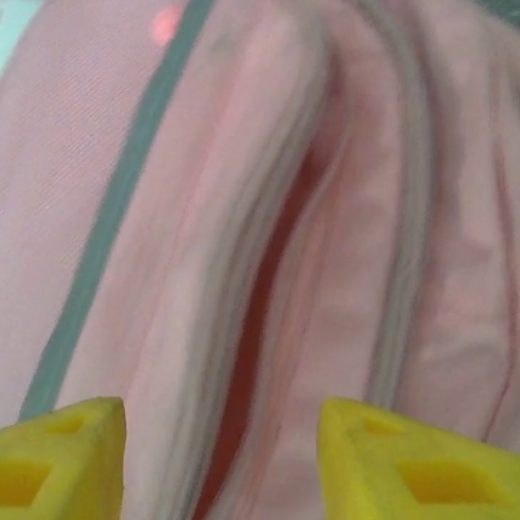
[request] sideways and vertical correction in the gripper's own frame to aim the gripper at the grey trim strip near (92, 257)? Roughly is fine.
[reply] Left: 4 centimeters, then down: 2 centimeters
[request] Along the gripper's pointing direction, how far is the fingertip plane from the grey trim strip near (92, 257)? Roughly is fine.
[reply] 9 centimeters
